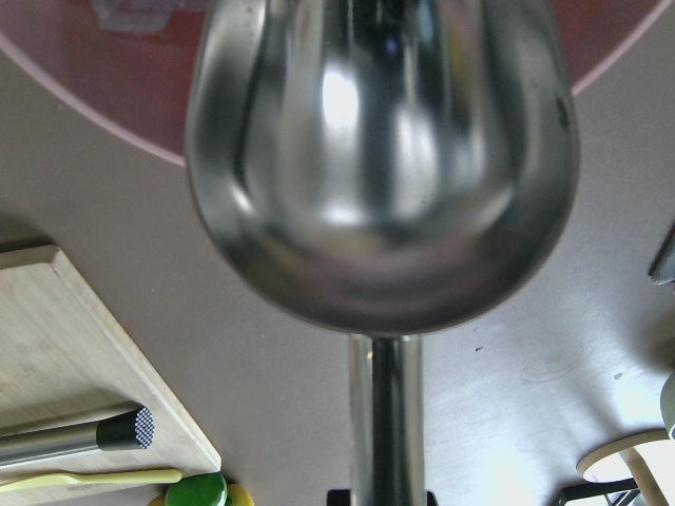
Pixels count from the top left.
nearer the camera? the spot at pixel (526,315) or the spot at pixel (458,212)
Answer in a sentence.
Between the spot at pixel (526,315) and the spot at pixel (458,212), the one more in the foreground is the spot at pixel (458,212).
closer to camera: the spot at pixel (343,391) or the spot at pixel (261,98)? Answer in a sentence.
Comparing the spot at pixel (343,391) and the spot at pixel (261,98), the smaller distance from the camera belongs to the spot at pixel (261,98).
Between the spot at pixel (261,98) and the spot at pixel (343,391), how far is it? Measure in mm. Answer in a sentence.
distance from the spot at pixel (343,391) to the spot at pixel (261,98) is roughly 388 millimetres
Judging from the image, how far is the spot at pixel (145,76) from the spot at pixel (526,315)? Measure in mm. Answer in a sentence.
As the crow flies, the spot at pixel (145,76) to the spot at pixel (526,315) is 353 millimetres.
Which of the spot at pixel (219,313) and the spot at pixel (145,76) is at the greater distance from the camera? Answer in a sentence.
Comparing the spot at pixel (145,76) and the spot at pixel (219,313), the more distant object is the spot at pixel (219,313).
How far from the camera would you say the spot at pixel (459,30) is? Measure in mm. Answer in a sentence.
Along the camera's viewing axis, the spot at pixel (459,30) is 105 millimetres out.
